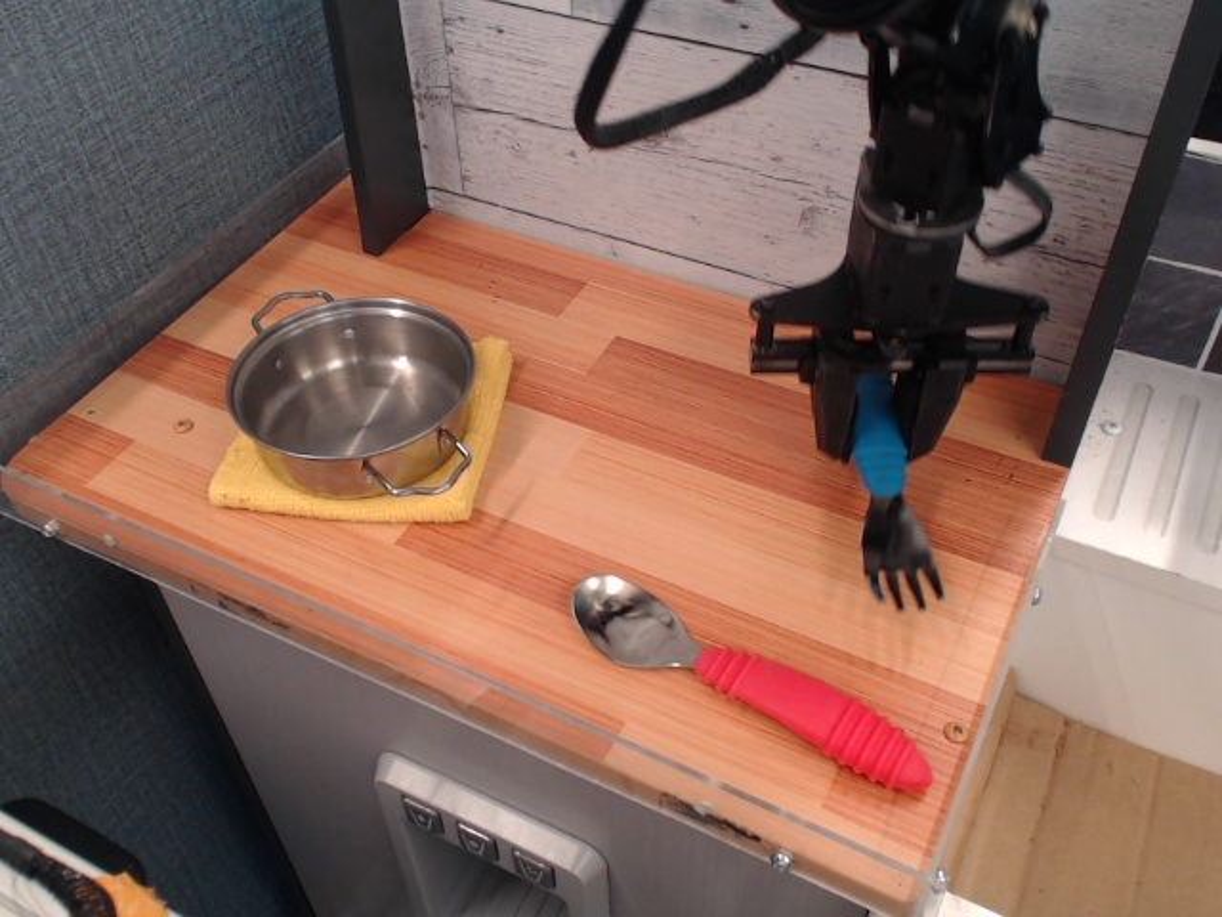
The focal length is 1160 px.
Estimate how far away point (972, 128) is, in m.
0.348
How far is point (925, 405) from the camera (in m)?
0.427
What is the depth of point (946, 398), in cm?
42.3
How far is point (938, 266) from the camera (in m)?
0.386
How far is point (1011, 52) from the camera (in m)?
0.322
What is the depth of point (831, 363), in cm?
41.3
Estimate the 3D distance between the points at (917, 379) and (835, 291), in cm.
5.3
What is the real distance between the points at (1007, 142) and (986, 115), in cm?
1.1
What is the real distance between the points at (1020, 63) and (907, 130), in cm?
3.8
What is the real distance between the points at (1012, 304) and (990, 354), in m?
0.020
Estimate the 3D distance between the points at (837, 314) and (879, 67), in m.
0.087
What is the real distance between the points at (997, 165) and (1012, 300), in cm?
7.0
